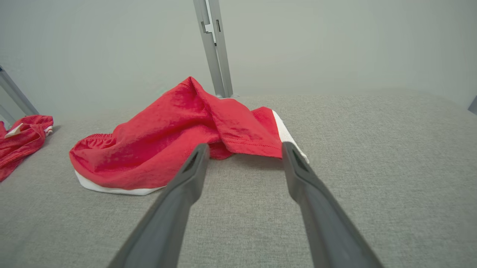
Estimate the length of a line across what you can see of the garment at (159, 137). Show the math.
True size: about 29.5 cm
Opposite edges: (71, 162), (268, 108)
Size in pixels = sqrt((268 - 71)^2 + (162 - 108)^2) = 204 px
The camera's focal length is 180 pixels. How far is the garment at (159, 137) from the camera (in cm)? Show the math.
Depth = focal length * true size / size in pixels = 180 * 29.5 / 204 = 26.0 cm
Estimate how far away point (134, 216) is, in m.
0.205
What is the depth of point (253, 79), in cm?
69.7
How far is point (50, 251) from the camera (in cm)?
18.8
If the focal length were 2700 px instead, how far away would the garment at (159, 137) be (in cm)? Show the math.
Depth = focal length * true size / size in pixels = 2700 * 29.5 / 204 = 390.4 cm
